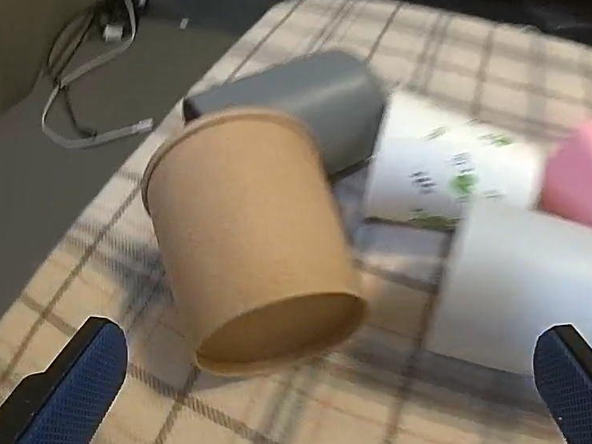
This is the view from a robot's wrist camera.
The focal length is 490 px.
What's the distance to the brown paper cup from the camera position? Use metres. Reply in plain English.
0.181 meters.
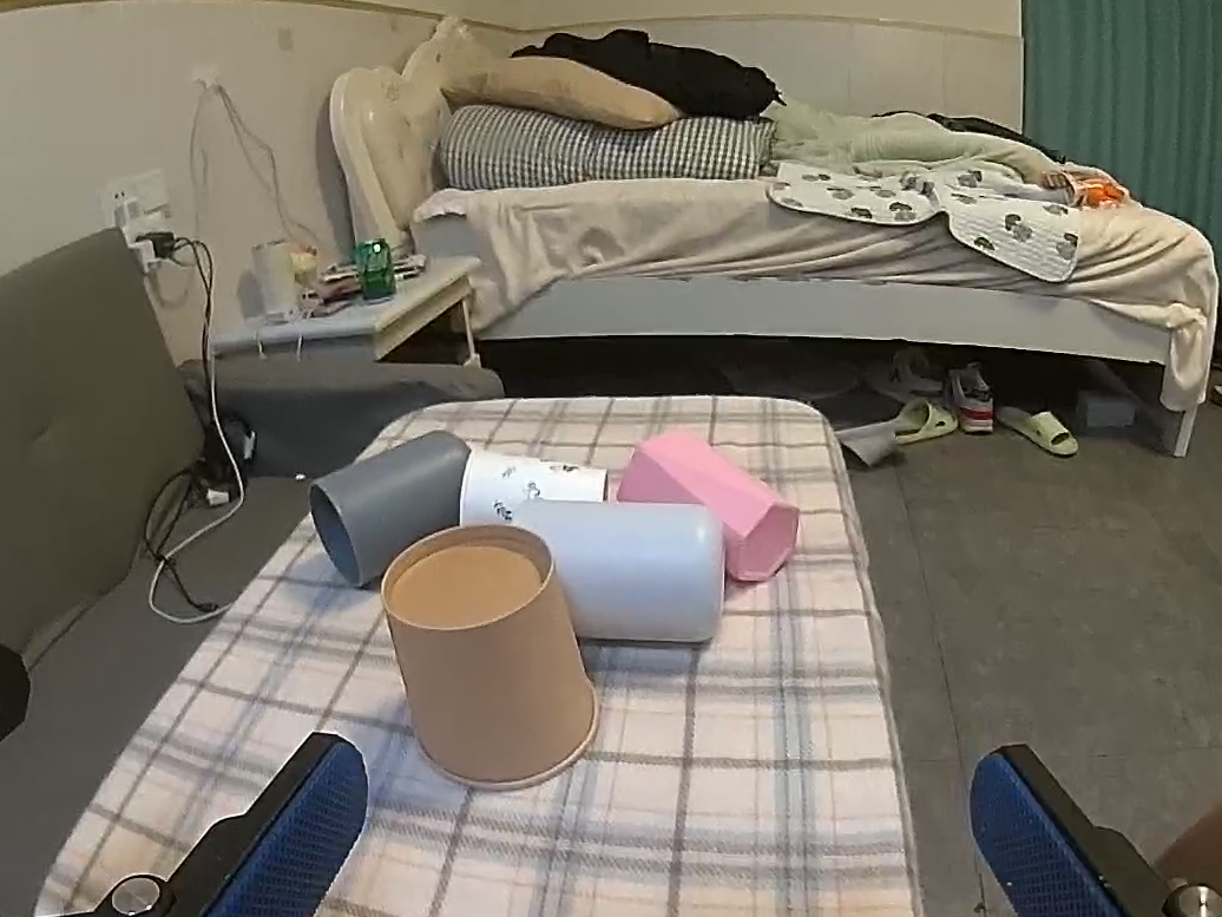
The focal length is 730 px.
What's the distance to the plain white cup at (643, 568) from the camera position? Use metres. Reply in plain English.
0.339 meters.
